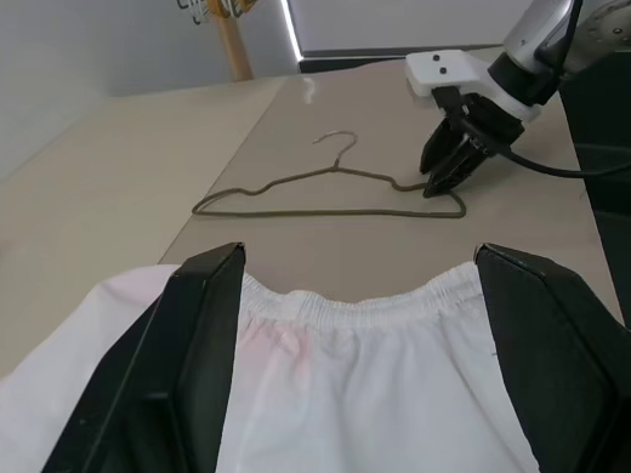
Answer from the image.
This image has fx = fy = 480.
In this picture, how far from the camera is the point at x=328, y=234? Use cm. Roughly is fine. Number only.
43
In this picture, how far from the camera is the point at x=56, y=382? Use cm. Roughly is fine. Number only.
35
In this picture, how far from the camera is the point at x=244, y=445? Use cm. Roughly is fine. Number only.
26
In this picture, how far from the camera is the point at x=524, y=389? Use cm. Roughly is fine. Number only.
8
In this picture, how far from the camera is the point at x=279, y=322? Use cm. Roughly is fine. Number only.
33
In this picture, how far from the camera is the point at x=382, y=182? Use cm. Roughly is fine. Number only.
47
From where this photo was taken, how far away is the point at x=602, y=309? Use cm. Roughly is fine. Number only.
7
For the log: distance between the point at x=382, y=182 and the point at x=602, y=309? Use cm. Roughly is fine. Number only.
41
